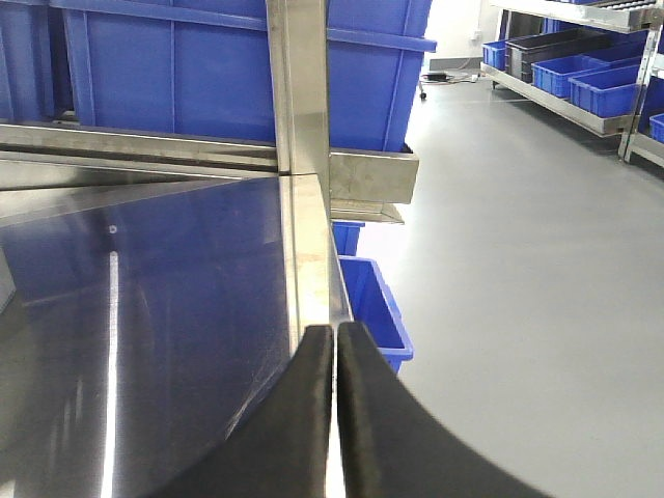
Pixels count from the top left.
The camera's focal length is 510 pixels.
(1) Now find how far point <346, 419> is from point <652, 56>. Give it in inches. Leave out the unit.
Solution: 125.4
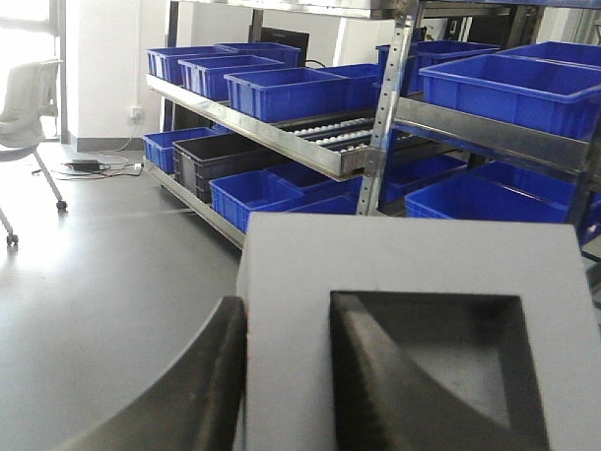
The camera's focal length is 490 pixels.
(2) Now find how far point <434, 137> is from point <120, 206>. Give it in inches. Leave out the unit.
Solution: 81.2
